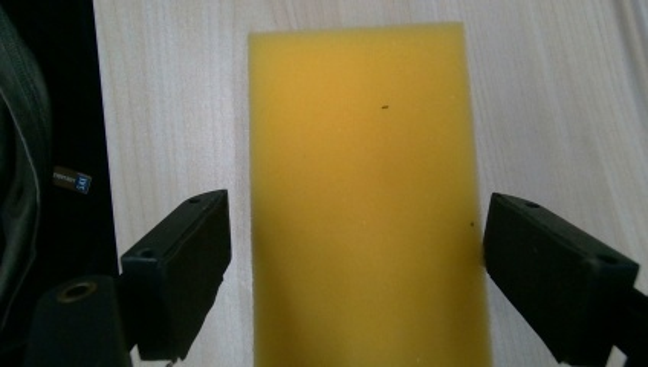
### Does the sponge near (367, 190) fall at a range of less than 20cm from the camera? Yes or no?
yes

